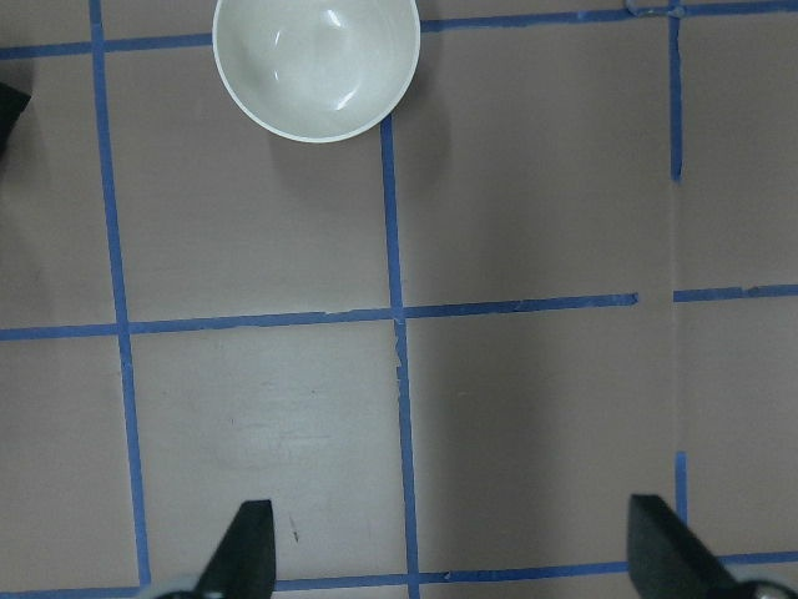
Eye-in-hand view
Q: Could you tell me the side and height adjustment to line the gripper up with the bowl at (317, 69)? Use a full sentence.
A: You point straight at the bowl at (317, 69) after moving 85mm to the left and 212mm up.
Q: Forward gap along the approach axis between gripper tips and the bowl at (317, 69)? Use a full sentence.
A: The forward distance from the fingertips along the gripper's pointing direction to the bowl at (317, 69) is 341mm.
